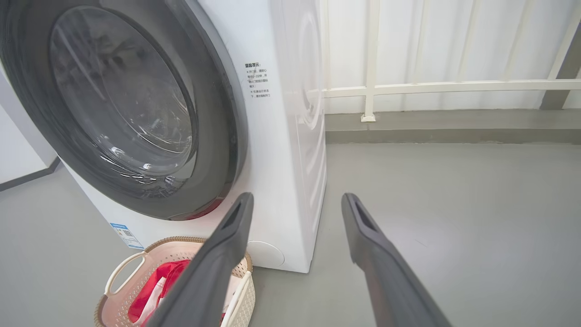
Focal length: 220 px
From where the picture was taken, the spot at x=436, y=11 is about 99.6 cm away.
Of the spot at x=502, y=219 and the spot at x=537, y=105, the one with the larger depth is the spot at x=537, y=105.
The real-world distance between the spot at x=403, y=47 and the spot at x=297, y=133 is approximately 107.8 cm.
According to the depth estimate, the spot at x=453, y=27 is 101.7 cm from the camera.
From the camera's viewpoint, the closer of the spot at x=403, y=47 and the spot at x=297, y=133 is the spot at x=297, y=133.
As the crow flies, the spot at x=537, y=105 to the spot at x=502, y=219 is 95.7 cm.
